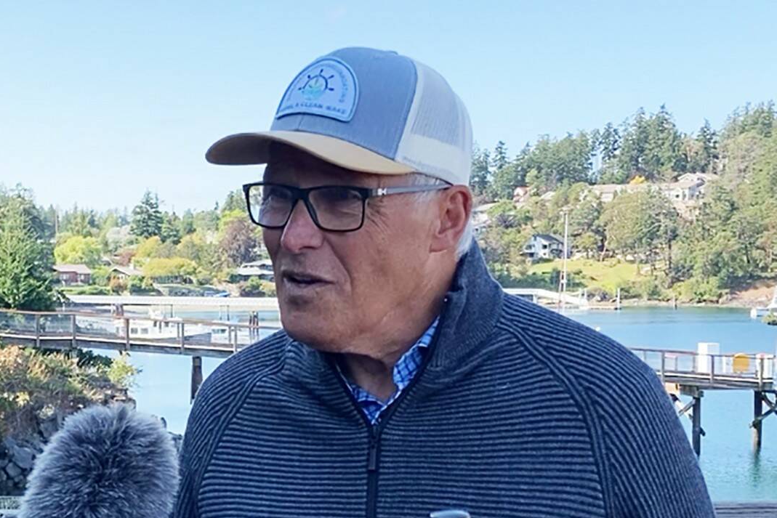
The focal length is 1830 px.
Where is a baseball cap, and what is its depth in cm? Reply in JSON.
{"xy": [365, 118], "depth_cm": 154.4}
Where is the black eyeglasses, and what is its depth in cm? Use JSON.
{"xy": [319, 203], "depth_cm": 156.8}
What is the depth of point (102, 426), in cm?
163.0
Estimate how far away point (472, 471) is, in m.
1.568
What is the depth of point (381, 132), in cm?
154.2
